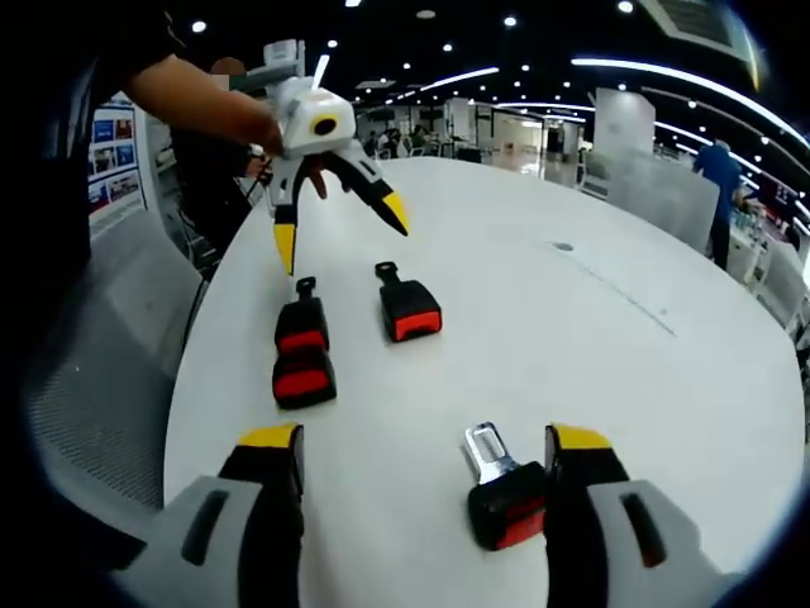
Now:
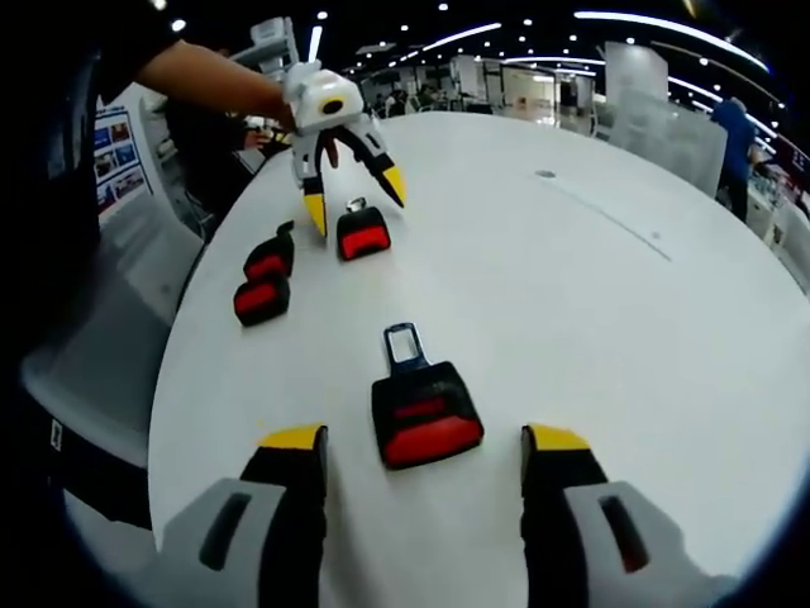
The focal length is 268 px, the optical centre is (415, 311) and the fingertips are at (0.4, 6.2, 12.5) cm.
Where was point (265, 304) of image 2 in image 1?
[313, 391]
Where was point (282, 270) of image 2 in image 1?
[322, 345]
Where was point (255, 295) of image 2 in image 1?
[300, 380]
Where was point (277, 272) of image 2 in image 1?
[318, 349]
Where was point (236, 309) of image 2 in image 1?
[274, 391]
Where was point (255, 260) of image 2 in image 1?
[287, 329]
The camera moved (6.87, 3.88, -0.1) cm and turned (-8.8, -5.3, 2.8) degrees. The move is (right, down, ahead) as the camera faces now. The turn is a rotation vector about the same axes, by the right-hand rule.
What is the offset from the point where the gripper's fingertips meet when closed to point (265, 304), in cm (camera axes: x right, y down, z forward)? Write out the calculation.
Same point in image 1: (313, 391)
Lens distortion: too large to triangulate
Depth ~ 20.0 cm
Right of the camera ~ -12.7 cm
Down from the camera ~ -0.6 cm
From the fingertips = (right, down, depth) - fingertips = (-12.7, -0.6, 20.0) - (0.4, 6.2, 12.5) = (-13.1, -6.8, 7.5) cm
Between the fingers? no
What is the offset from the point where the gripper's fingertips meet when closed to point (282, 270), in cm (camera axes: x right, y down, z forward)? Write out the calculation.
Same point in image 1: (322, 345)
Lens distortion: too large to triangulate
Depth ~ 24.1 cm
Right of the camera ~ -13.2 cm
Down from the camera ~ -4.1 cm
From the fingertips = (right, down, depth) - fingertips = (-13.2, -4.1, 24.1) - (0.4, 6.2, 12.5) = (-13.6, -10.3, 11.6) cm
Between the fingers? no
